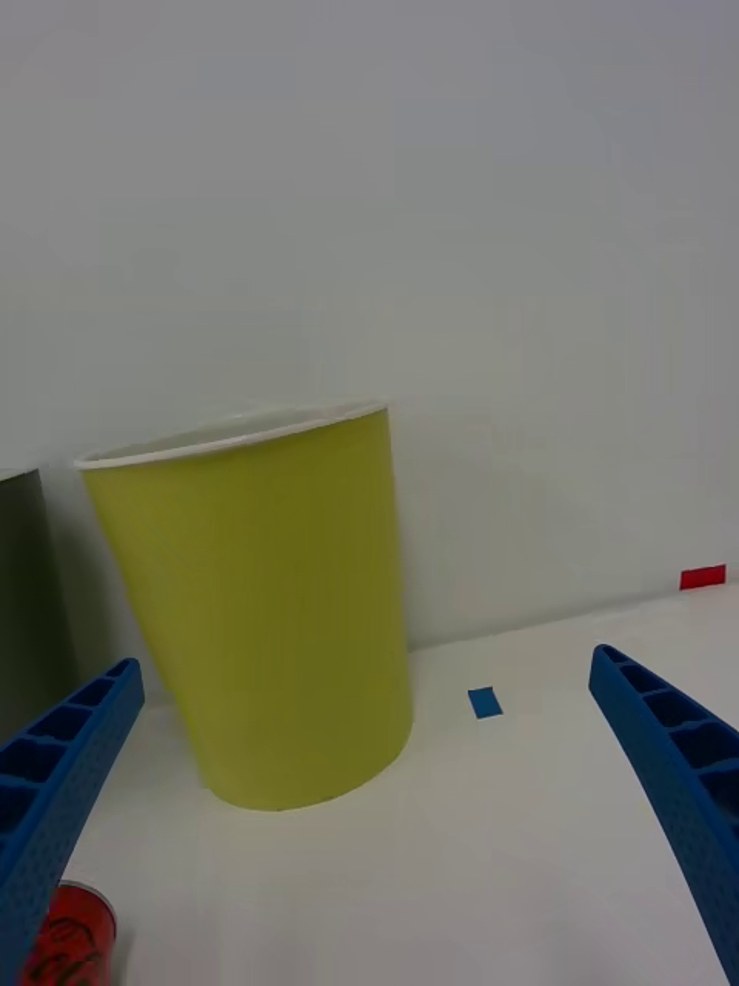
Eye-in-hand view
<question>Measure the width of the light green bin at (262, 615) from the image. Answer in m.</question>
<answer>Maybe 0.167 metres.</answer>
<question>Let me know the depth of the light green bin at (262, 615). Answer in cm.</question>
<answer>It's roughly 33.8 centimetres from the lens.</answer>
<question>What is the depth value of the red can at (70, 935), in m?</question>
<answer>It's 0.252 metres away.</answer>
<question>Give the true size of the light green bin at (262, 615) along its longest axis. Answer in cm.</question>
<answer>Maybe 27.8 centimetres.</answer>
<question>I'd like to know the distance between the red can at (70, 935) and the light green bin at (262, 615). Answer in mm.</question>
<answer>Somewhere around 160 millimetres.</answer>
